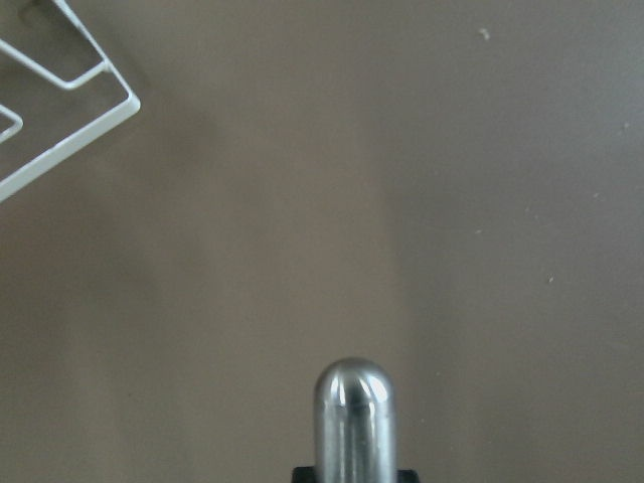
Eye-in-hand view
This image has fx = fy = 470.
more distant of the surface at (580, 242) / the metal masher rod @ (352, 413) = surface at (580, 242)
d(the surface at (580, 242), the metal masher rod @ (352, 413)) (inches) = 7.8
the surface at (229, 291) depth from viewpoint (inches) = 10.2
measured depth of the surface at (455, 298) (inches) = 10.4
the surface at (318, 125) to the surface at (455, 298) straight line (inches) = 5.0
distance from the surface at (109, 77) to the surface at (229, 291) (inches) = 5.6
